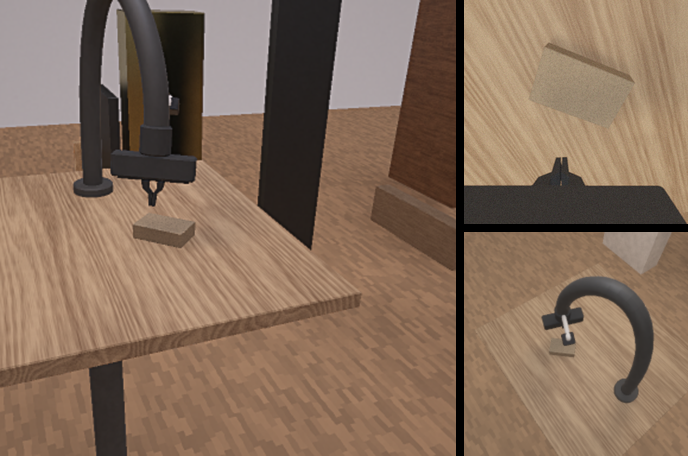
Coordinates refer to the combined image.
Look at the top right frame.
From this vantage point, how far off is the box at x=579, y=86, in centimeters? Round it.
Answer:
Maybe 20cm.
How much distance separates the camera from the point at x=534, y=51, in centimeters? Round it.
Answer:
The depth is 22cm.
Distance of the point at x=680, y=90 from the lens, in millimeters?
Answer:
Maybe 234mm.
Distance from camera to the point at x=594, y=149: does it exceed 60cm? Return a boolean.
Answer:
false
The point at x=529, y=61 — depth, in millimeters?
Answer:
Looks like 221mm.
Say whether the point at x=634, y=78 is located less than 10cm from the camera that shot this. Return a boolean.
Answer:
false
